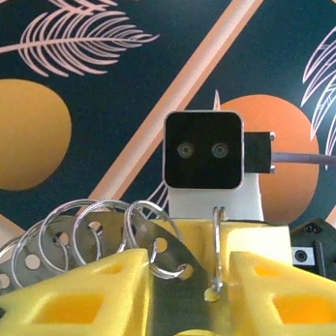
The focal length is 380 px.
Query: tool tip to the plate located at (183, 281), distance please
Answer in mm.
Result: 18
